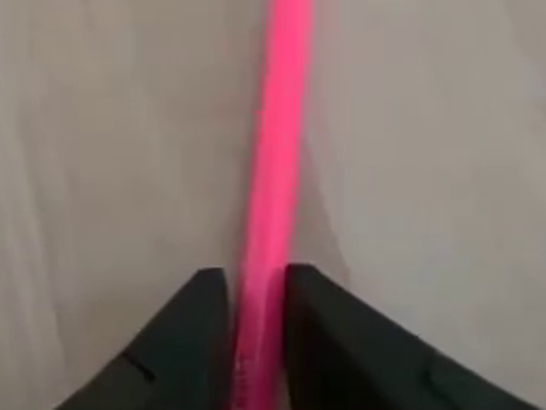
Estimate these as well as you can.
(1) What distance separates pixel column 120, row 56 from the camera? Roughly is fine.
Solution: Approximately 10 centimeters.
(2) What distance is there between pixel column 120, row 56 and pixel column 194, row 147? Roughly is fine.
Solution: Approximately 2 centimeters.
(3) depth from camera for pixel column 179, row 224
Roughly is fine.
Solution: Approximately 10 centimeters.
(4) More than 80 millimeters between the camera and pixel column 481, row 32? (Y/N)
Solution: Y.
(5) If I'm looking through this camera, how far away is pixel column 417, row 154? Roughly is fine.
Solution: Approximately 11 centimeters.
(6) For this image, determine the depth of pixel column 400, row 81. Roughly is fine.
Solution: Approximately 11 centimeters.
